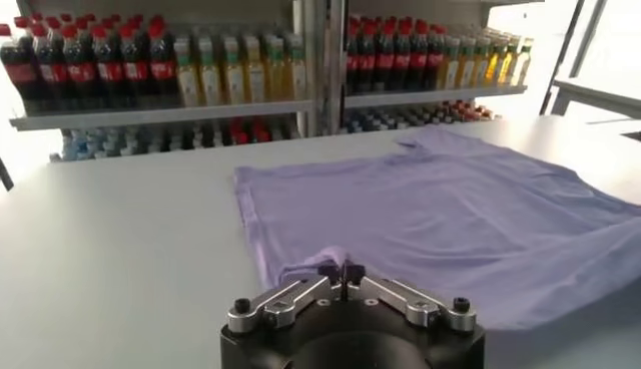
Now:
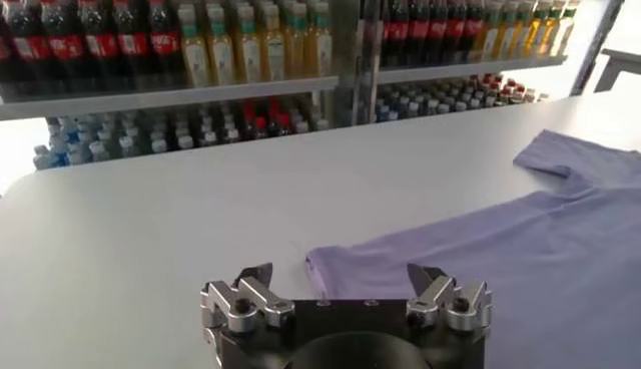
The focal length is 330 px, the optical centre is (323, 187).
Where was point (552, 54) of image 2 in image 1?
[513, 84]
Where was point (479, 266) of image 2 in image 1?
[344, 232]
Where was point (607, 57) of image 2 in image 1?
[557, 88]
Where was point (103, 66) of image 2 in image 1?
[110, 88]
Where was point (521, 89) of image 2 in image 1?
[486, 115]
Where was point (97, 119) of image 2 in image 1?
[104, 133]
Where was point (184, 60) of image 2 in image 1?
[178, 84]
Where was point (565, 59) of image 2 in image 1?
[525, 89]
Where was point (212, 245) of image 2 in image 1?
[162, 214]
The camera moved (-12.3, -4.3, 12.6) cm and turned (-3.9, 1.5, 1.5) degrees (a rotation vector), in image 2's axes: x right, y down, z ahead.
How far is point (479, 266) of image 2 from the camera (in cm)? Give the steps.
Match in image 1: (344, 232)
Lens distortion: small
With the camera's turn undone = (344, 232) rotated by (3.9, -1.5, -1.5) degrees = (336, 209)
Disparity in x = 336 - 479 = -143 px
Pixels from centre = 336 - 323 = 13 px
Depth = (focal length * move right - pixels from centre * move ahead) / disparity = (330 * (-12.3) - 13 * 12.6) / (-143) = (-4059 - 163.8) / (-143) = -4222.8 / (-143) = 29.5 cm
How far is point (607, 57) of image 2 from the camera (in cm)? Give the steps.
Match in image 1: (557, 88)
Lens distortion: small
With the camera's turn undone = (557, 88) rotated by (3.9, -1.5, -1.5) degrees = (547, 59)
Disparity in x = 547 - 607 = -60 px
Pixels from centre = 547 - 323 = 224 px
Depth = (focal length * move right - pixels from centre * move ahead) / disparity = (330 * (-12.3) - 224 * 12.6) / (-60) = (-4059 - 2822.4) / (-60) = -6881.4 / (-60) = 114.7 cm
